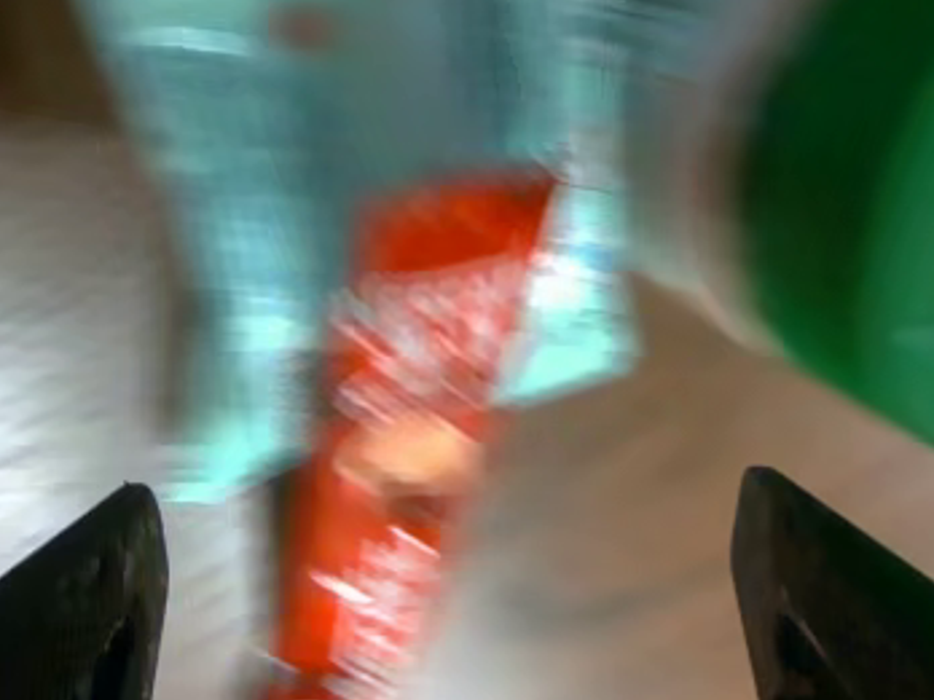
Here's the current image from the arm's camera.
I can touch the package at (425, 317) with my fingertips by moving 0 centimeters to the left, 1 centimeter up and 4 centimeters forward.
